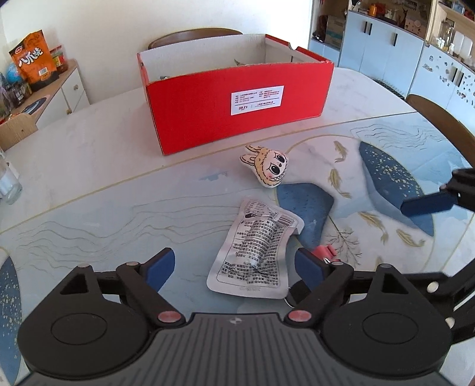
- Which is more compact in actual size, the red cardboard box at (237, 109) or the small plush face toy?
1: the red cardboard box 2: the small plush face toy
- 2
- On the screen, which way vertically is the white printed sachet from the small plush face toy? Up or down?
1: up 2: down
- 2
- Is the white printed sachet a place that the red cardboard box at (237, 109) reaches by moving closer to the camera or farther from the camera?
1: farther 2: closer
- 2
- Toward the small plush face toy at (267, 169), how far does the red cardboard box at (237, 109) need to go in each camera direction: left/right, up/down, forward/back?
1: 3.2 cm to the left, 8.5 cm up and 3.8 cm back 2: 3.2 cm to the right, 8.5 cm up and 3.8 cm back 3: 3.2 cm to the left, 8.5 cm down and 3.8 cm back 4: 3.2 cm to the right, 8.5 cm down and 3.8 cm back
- 4
